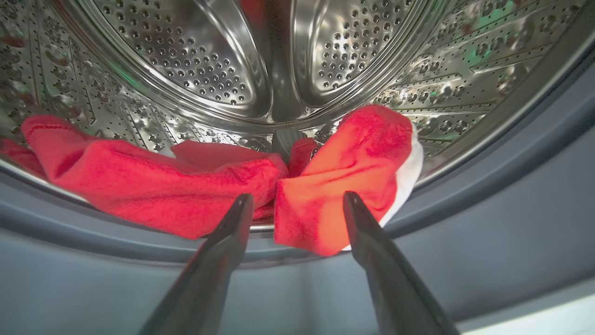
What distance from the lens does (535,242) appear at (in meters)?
0.105

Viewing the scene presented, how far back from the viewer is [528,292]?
0.102 meters

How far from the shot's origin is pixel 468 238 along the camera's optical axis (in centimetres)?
12.6

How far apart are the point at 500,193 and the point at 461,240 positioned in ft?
0.108

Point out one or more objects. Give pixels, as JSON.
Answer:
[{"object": "red clothes", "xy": [153, 186]}]

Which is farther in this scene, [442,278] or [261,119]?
[261,119]

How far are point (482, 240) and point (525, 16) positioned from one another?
0.787ft

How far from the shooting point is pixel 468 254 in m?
0.124

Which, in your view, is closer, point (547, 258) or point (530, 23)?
point (547, 258)

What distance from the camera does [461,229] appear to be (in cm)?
12.9

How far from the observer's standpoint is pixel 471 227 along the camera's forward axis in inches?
4.97

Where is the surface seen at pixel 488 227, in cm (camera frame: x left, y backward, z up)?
(-10.4, -12.1, -2.7)

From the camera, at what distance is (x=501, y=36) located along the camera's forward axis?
0.731ft

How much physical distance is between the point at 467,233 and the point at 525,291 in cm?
3.5

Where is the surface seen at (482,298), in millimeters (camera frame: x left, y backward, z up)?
(-95, -113, -62)

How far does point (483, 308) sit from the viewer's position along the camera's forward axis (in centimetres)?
11.2
